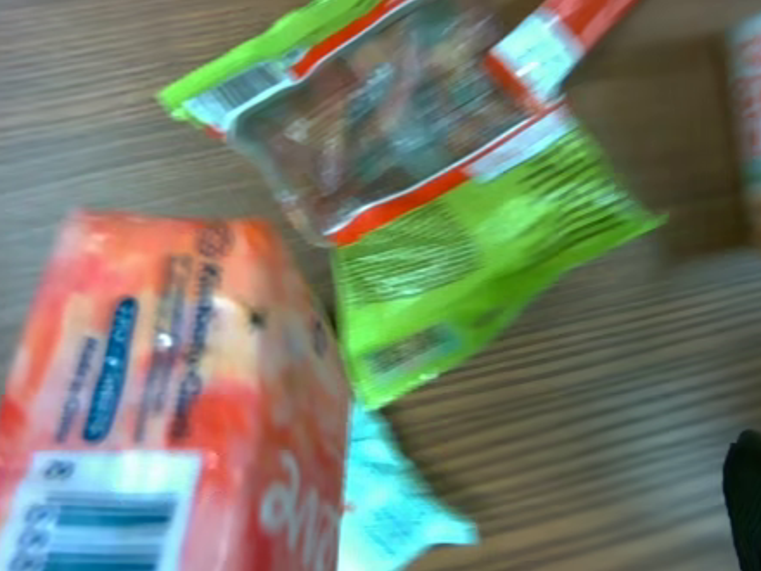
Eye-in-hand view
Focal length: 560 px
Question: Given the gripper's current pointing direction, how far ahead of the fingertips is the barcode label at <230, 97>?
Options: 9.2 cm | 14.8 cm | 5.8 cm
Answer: 14.8 cm

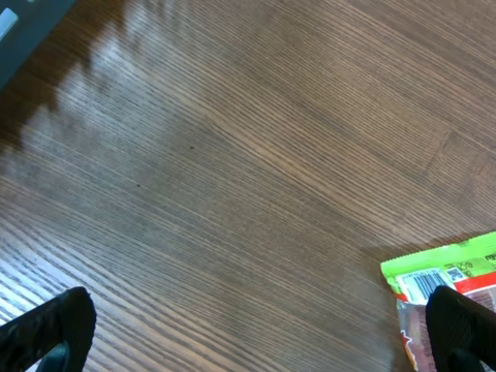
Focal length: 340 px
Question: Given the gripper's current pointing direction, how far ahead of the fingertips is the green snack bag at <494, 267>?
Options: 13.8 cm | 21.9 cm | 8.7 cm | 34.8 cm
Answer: 13.8 cm

